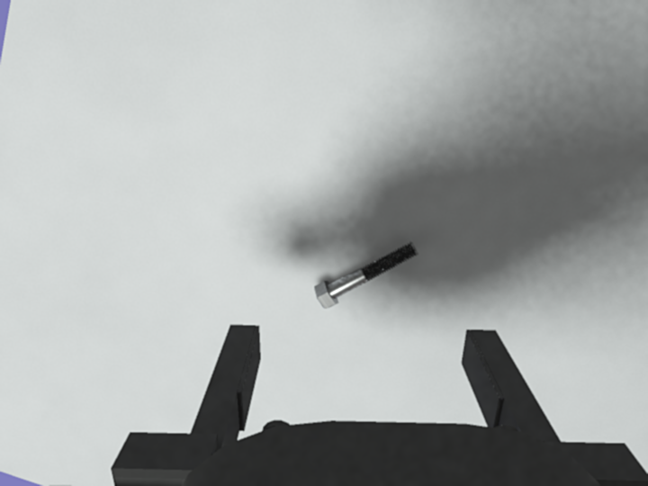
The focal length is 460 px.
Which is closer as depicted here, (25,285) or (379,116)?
(379,116)

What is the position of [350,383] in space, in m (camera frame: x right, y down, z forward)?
(0.011, 0.059, 0.196)

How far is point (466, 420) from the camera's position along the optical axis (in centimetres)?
20.1

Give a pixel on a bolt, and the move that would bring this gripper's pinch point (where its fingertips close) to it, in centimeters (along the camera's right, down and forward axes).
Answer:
[362,275], offset (0.3, -1.6, 3.9)

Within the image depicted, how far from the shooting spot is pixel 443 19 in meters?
0.144

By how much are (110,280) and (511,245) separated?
154mm

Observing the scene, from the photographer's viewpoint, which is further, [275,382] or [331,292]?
[275,382]

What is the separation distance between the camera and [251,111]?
6.14 inches

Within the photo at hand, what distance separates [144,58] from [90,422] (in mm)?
160

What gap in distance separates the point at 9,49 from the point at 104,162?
45 millimetres

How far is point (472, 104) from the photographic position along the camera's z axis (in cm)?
15.3

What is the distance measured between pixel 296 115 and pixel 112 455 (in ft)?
0.585

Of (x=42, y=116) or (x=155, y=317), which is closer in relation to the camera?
(x=42, y=116)

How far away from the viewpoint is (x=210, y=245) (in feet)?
0.574

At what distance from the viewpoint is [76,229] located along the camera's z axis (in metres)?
0.175

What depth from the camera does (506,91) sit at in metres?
0.151

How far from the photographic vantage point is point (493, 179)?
16.1 centimetres

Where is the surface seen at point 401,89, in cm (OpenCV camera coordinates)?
(2.5, -5.0, 15.2)
